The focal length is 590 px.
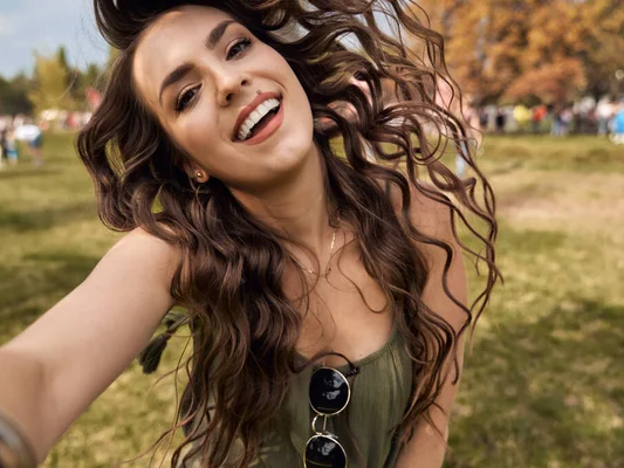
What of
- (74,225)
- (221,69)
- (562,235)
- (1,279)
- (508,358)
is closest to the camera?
(221,69)

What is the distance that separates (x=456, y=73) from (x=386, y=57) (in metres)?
30.4

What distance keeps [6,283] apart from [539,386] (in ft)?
19.5

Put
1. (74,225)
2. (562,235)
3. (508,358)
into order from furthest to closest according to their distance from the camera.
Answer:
(74,225), (562,235), (508,358)

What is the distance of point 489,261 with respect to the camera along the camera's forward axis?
2.07 m

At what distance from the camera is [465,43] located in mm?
30529

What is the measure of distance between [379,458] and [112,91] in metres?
1.45

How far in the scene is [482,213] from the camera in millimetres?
2087

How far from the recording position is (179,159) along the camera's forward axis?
1825 millimetres

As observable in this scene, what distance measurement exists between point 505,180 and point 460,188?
13029mm

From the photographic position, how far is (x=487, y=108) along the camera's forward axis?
150 ft

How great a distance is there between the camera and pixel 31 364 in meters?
1.10

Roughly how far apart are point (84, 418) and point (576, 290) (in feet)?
16.2

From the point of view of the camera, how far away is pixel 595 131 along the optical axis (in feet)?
115

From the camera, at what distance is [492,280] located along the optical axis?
2102 mm

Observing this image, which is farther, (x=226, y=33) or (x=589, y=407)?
(x=589, y=407)

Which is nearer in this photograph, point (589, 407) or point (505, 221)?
point (589, 407)

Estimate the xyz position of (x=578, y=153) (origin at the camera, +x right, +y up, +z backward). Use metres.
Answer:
(8.01, 2.41, -17.72)

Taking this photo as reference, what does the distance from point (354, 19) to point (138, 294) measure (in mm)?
1286

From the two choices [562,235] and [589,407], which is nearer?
[589,407]

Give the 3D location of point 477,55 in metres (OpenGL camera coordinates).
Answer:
(8.87, 9.59, -31.65)

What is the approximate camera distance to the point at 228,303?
1660 millimetres

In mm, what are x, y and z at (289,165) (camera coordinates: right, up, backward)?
(-62, 190, -1623)
